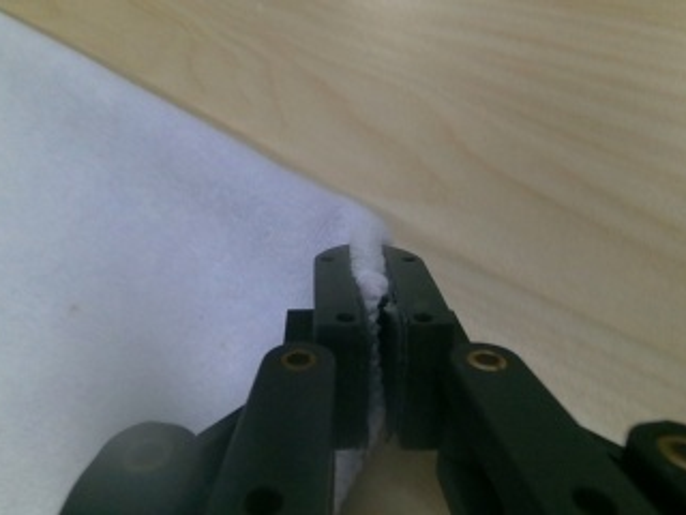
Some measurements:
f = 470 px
distance camera the surface at column 170, row 91
[centimetres] -> 17.1 cm
Out of the surface at column 491, row 215 and the surface at column 299, row 344, which one is the farther away? -> The surface at column 491, row 215
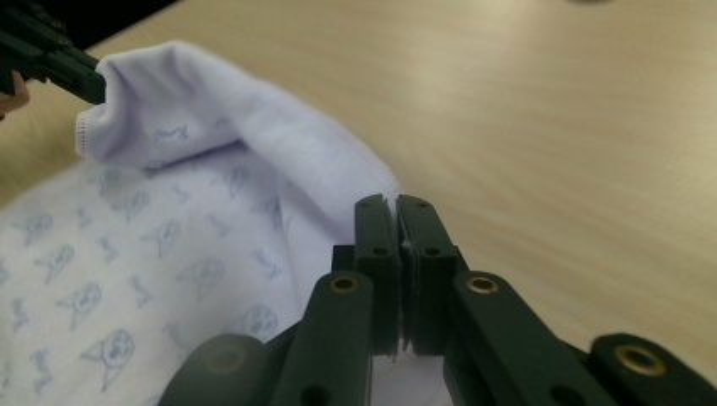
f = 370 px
distance camera the surface at column 93, row 325
[centimetres] -> 21.2 cm
Out of the surface at column 428, row 229 and the surface at column 68, row 161, which one is the farther away? -> The surface at column 68, row 161
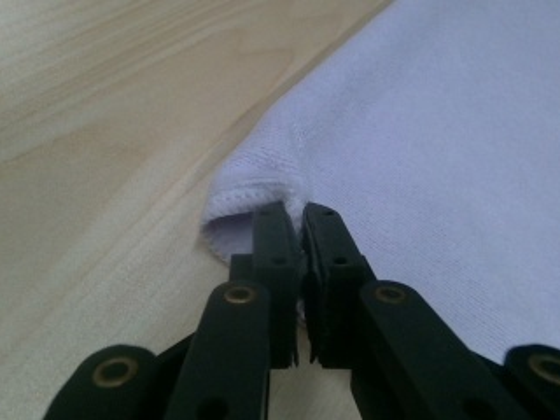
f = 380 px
distance camera the surface at column 104, row 371
[centimetres] -> 5.6 cm
Out of the surface at column 193, row 181 and the surface at column 434, row 41, which one is the farther away? -> The surface at column 434, row 41
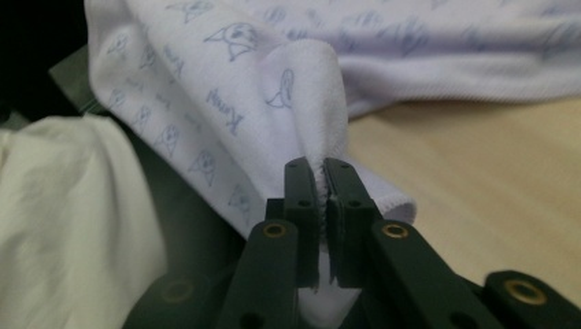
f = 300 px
distance camera the surface at column 470, row 26
[centimetres] -> 18.8 cm
